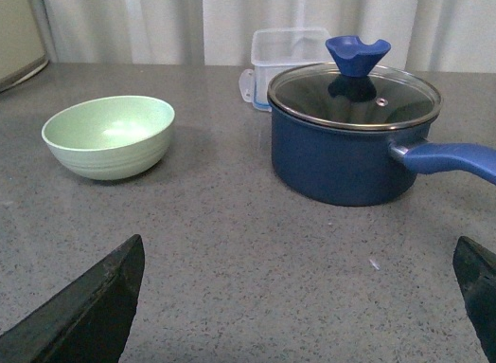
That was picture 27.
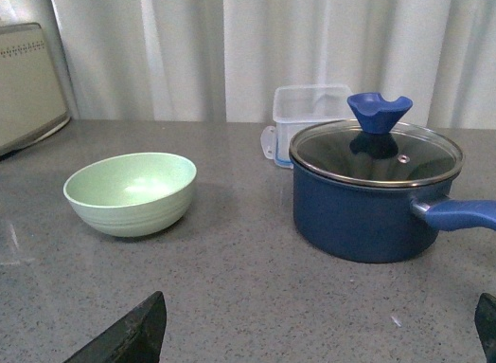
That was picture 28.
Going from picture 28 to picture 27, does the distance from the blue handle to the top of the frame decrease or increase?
Decrease

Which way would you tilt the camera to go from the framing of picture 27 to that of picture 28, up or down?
Up

